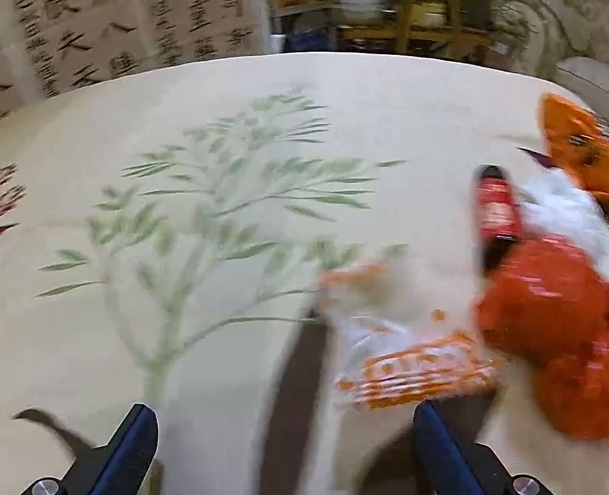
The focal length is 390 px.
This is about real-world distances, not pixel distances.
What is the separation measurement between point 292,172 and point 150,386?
142mm

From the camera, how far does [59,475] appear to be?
9.9cm

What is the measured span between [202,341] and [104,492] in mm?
77

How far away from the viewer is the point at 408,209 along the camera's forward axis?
7.63 inches

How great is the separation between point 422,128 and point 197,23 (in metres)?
0.82

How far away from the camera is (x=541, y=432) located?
108 mm

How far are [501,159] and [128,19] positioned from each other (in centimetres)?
84.2

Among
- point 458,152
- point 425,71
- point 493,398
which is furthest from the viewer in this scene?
point 425,71

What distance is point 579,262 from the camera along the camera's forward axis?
10.6cm

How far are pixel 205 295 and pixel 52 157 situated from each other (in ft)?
0.75

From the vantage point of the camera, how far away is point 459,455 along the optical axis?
81mm

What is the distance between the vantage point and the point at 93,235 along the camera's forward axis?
0.19m

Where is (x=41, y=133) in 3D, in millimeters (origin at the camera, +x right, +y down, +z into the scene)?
(-268, -130, 324)

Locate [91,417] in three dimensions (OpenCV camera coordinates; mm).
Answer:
(-79, 60, 116)

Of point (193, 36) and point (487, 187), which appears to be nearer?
point (487, 187)

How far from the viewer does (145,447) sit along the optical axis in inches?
3.80

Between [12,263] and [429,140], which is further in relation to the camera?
[429,140]

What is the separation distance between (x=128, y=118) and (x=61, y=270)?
18.8 cm

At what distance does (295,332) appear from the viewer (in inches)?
5.63

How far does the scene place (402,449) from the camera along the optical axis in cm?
10.9

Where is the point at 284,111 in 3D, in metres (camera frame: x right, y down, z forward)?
(-0.014, -0.104, 0.284)

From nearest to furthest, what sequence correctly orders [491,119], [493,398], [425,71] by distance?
[493,398] → [491,119] → [425,71]

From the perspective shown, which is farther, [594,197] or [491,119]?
[491,119]
